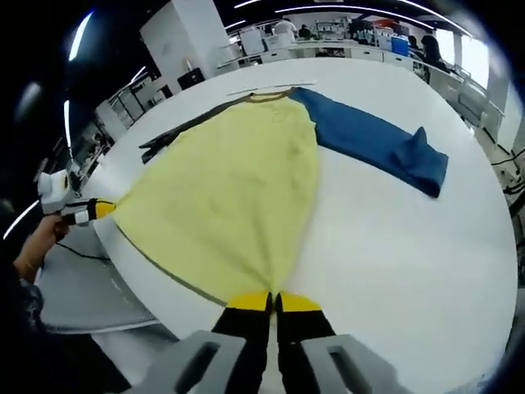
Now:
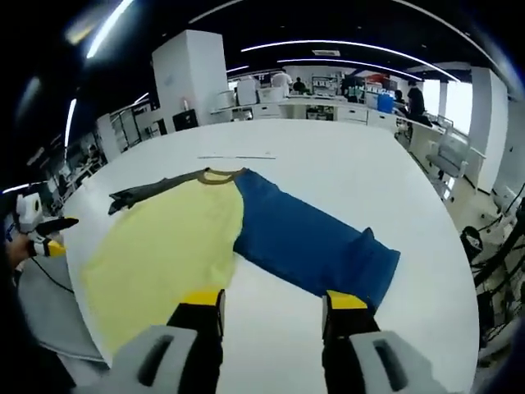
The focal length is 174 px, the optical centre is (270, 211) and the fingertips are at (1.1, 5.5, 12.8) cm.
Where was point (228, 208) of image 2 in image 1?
[292, 114]
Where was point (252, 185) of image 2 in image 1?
[307, 97]
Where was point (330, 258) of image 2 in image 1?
[397, 150]
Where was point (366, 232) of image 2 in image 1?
[419, 132]
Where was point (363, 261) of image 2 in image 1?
[420, 157]
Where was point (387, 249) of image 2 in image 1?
[437, 152]
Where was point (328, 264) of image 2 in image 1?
[397, 154]
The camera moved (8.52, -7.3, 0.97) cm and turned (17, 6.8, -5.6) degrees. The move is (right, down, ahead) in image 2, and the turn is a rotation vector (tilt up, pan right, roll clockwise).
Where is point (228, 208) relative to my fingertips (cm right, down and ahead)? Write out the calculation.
Match in image 1: (292, 114)
Lens distortion: too large to triangulate
Depth by eye ≈ 29.5 cm
Right of the camera ≈ -7.3 cm
Down from the camera ≈ -0.4 cm
Offset = (right, down, depth) - fingertips = (-7.3, -0.4, 29.5) - (1.1, 5.5, 12.8) = (-8.4, -5.9, 16.7) cm
Would the fingertips close on that exact spot? no
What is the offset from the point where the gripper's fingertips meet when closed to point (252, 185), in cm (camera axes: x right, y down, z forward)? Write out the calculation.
Match in image 1: (307, 97)
Lens distortion: too large to triangulate
Depth by eye ≈ 34.6 cm
Right of the camera ≈ -3.7 cm
Down from the camera ≈ -5.3 cm
Offset = (right, down, depth) - fingertips = (-3.7, -5.3, 34.6) - (1.1, 5.5, 12.8) = (-4.8, -10.8, 21.8) cm
Would the fingertips close on that exact spot? no
